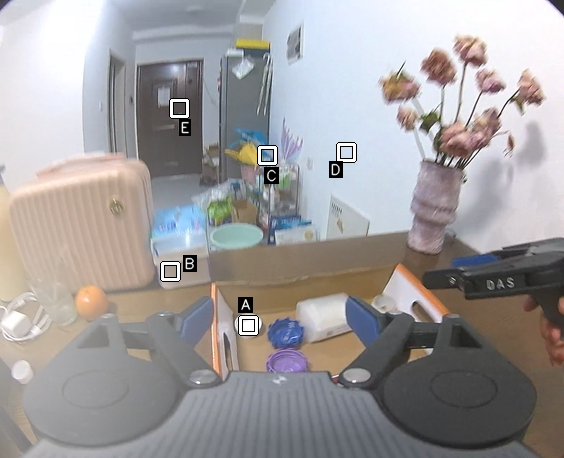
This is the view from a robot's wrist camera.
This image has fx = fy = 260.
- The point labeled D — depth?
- 142.0 centimeters
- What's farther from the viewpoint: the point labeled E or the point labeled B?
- The point labeled E
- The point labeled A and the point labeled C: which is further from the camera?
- The point labeled C
